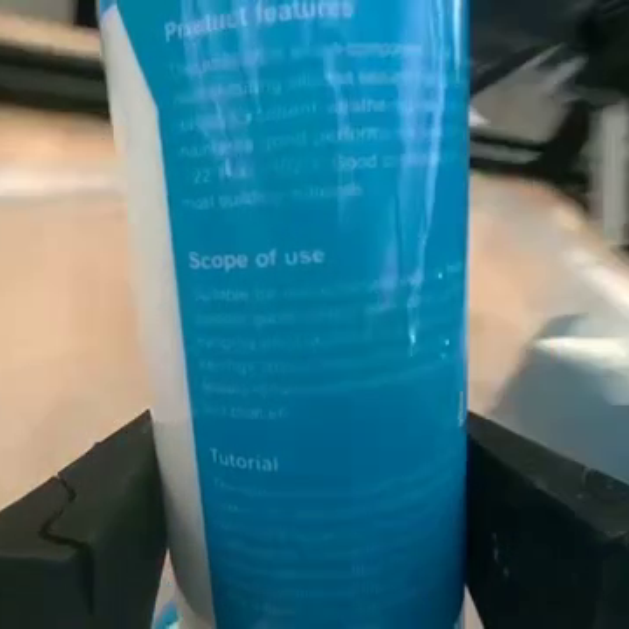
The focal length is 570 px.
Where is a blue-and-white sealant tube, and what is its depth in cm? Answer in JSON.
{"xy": [292, 98], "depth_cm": 6.4}
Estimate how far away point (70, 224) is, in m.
0.329
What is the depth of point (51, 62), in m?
0.424
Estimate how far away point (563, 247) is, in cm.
51.8
